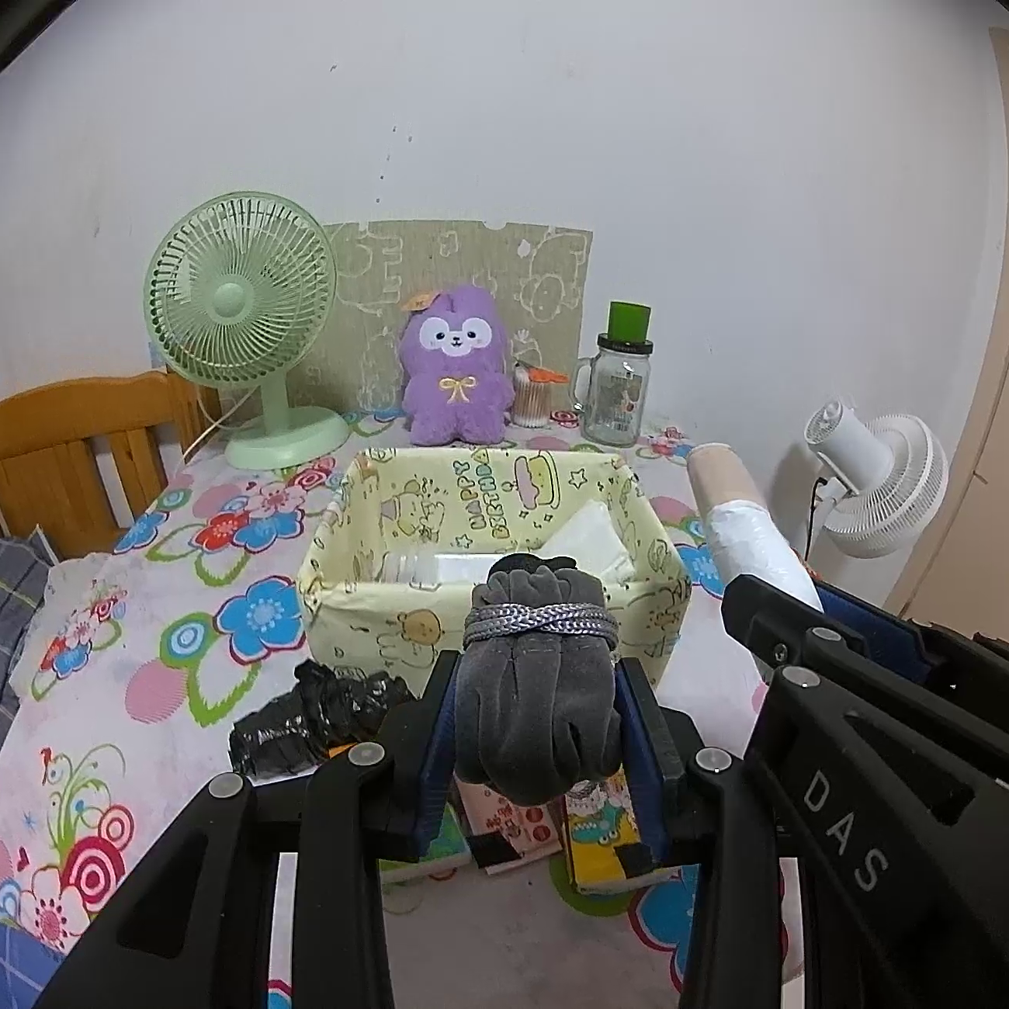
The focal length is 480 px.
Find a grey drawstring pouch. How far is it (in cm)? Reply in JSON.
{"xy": [535, 682], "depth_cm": 10.1}
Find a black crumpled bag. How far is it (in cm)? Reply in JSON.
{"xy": [313, 717], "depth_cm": 21.5}
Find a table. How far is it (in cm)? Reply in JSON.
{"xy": [492, 944], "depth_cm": 15.9}
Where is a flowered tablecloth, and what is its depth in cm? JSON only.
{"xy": [165, 622], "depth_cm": 29.1}
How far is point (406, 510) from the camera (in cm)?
35.1
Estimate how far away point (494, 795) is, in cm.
21.9
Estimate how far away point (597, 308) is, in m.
0.65
